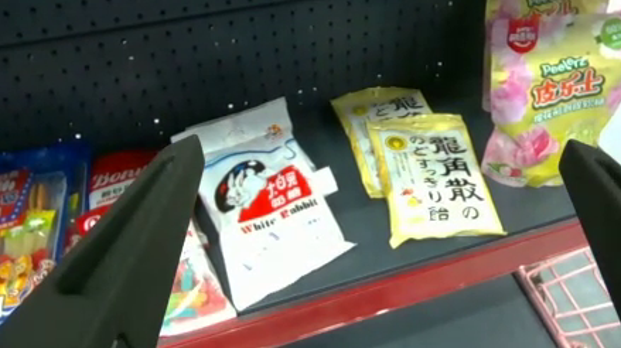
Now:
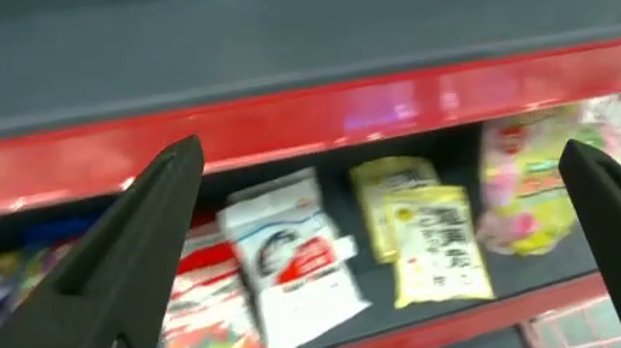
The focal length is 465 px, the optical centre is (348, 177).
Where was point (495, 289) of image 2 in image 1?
[505, 224]
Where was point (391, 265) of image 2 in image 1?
[382, 199]
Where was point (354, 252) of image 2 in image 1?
[336, 187]
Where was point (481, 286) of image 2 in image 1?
[490, 220]
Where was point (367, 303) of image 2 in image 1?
[351, 243]
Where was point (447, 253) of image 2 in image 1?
[448, 184]
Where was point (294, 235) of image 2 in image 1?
[262, 166]
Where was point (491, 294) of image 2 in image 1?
[501, 230]
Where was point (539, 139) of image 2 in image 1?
[556, 33]
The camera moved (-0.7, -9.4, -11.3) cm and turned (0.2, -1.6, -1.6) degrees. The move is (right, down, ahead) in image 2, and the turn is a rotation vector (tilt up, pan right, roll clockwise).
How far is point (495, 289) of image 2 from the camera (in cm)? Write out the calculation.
In image 1: (505, 224)
Lens distortion: small
With the camera's turn undone = (505, 224) rotated by (-0.2, 1.6, 1.6) degrees = (518, 231)
Disparity in y = 231 - 289 = -58 px
Pixels from centre = 231 - 177 = 54 px
Depth = (focal length * move down - pixels from centre * move ahead) / disparity = (465 * (-9.4) - 54 * (-11.3)) / (-58) = (-4371 - (-610.2)) / (-58) = -3760.8 / (-58) = 64.8 cm
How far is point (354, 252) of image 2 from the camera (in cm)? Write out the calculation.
In image 1: (336, 187)
Lens distortion: small
With the camera's turn undone = (336, 187) rotated by (-0.2, 1.6, 1.6) degrees = (349, 188)
Disparity in y = 188 - 252 = -64 px
Pixels from centre = 188 - 177 = 11 px
Depth = (focal length * move down - pixels from centre * move ahead) / disparity = (465 * (-9.4) - 11 * (-11.3)) / (-64) = (-4371 - (-124.3)) / (-64) = -4246.7 / (-64) = 66.4 cm
